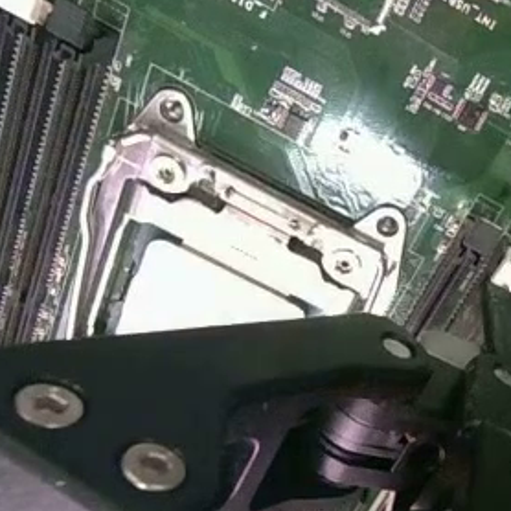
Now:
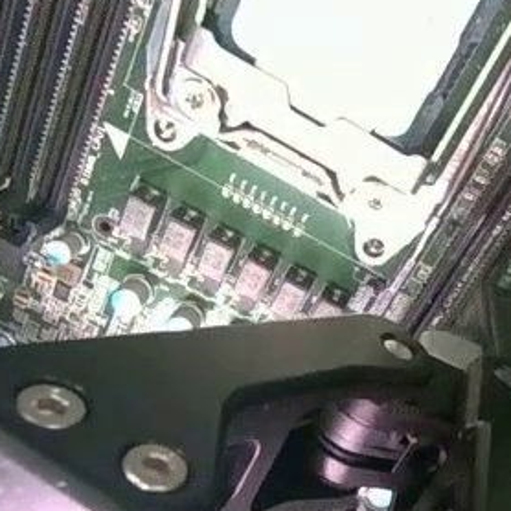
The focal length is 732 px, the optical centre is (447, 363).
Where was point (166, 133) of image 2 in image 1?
hidden
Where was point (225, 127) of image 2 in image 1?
hidden
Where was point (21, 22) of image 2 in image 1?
out of view
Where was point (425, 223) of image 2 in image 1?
hidden
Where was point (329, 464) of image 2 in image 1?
moved
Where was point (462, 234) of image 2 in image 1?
hidden
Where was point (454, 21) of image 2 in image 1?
hidden
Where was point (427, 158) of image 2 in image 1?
hidden
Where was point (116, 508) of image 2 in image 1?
on the gripper
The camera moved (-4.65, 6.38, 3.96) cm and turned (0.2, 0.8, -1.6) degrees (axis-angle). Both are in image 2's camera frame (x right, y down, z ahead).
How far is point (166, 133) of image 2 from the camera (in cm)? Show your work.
Same point in image 1: hidden, so can't triangulate
Estimated depth ≈ 17.1 cm
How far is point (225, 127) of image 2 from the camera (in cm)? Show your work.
Same point in image 1: hidden, so can't triangulate
Estimated depth ≈ 16.7 cm
